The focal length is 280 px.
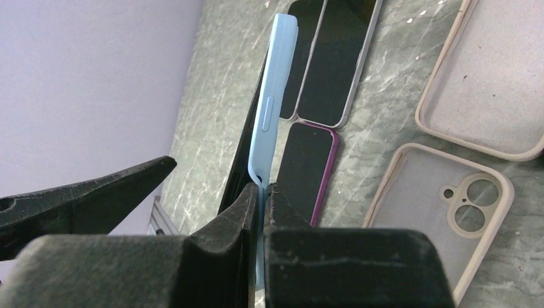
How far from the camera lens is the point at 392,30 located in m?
0.240

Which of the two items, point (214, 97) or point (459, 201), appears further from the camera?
point (214, 97)

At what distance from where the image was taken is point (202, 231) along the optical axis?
82mm

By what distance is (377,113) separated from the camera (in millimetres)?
240

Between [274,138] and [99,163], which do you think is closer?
[274,138]

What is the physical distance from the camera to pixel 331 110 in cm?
27.2

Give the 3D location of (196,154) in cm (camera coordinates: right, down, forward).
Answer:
(-16.0, 0.4, 55.4)

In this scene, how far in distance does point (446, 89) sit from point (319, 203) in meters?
0.143

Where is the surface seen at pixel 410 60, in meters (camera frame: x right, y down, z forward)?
(0.108, -0.074, 0.223)

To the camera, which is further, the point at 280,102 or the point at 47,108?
the point at 47,108

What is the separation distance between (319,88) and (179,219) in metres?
0.433

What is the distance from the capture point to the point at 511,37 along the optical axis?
0.168 meters

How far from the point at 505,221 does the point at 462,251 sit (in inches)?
1.18

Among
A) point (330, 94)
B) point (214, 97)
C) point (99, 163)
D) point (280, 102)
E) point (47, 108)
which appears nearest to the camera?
point (280, 102)

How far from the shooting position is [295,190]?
0.965 feet

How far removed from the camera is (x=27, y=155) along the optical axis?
0.562 m

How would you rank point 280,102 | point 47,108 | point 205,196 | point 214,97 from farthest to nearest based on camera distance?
point 47,108 → point 214,97 → point 205,196 → point 280,102

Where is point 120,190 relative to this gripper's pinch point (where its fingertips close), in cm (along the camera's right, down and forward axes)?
(-7.9, 0.2, 0.1)

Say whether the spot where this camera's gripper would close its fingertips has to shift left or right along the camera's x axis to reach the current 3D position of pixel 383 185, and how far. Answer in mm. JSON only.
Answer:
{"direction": "right", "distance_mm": 88}

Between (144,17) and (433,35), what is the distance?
63.7cm

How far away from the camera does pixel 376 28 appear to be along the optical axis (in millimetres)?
254

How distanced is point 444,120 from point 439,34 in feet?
0.226

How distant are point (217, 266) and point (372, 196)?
0.206 m

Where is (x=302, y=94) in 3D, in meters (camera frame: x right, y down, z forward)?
(0.028, -0.065, 0.310)

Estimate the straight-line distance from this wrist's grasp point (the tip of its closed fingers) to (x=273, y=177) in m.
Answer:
0.194

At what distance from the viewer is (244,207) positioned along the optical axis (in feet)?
0.337

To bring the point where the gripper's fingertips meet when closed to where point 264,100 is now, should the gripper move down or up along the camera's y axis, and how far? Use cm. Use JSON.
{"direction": "up", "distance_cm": 4.4}
